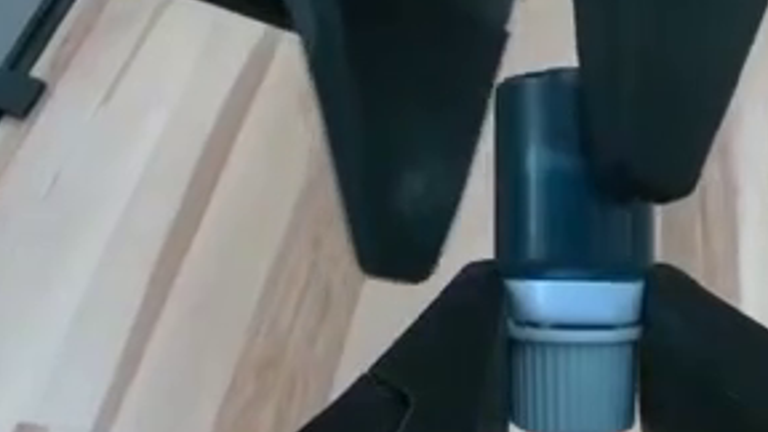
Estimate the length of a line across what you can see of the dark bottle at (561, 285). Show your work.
Physical span ≈ 1.6 cm
Endpoints: (505, 285), (644, 285)
Span in pixels = 644 - 505 = 139 px
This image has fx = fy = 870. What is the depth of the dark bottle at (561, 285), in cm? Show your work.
Depth = focal length × physical span / span in pixels = 870 × 1.6 / 139 = 10.0 cm
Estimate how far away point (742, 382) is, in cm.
7.3
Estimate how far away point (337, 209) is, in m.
0.424
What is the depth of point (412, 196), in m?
0.131
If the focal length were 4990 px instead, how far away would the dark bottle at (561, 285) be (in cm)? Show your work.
Depth = focal length × physical span / span in pixels = 4990 × 1.6 / 139 = 57.4 cm
